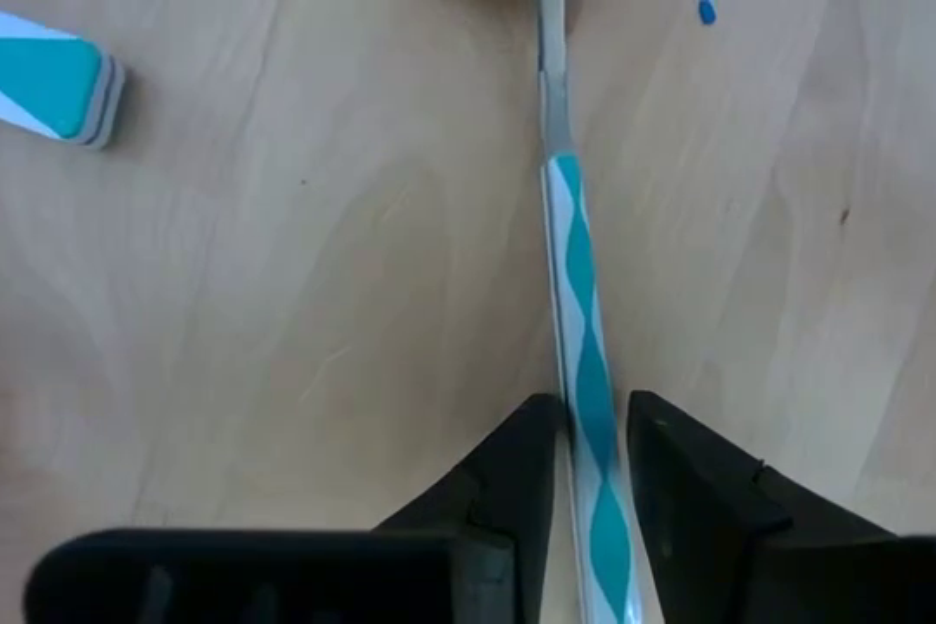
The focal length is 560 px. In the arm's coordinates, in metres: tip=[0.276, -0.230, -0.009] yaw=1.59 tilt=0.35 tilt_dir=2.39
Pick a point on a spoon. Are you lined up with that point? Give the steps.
Spoon: at (583, 330)
Spot straight below the gripper: (577, 415)
Offset right in the picture ≈ -0.001 m
Offset up in the picture ≈ 0.018 m
Picture right, in the arm's axes = (cos(yaw), sin(yaw)) = (cos(1.59), sin(1.59)) = (-0.019, 1.000)
Picture up, in the arm's axes = (-sin(yaw), cos(yaw)) = (-1.000, -0.019)
Move = offset right × picture right + offset up × picture up = -0.001 × (-0.019, 1.000) + 0.018 × (-1.000, -0.019) = (-0.018, -0.001) m
Goal = tip + move = (0.276, -0.230) + (-0.018, -0.001) = (0.258, -0.231) m
Distance to move = √((-0.018)² + (-0.001)²) = 0.018 m
Lined up (within 0.02 m)? 0.018 < 0.02, so yes
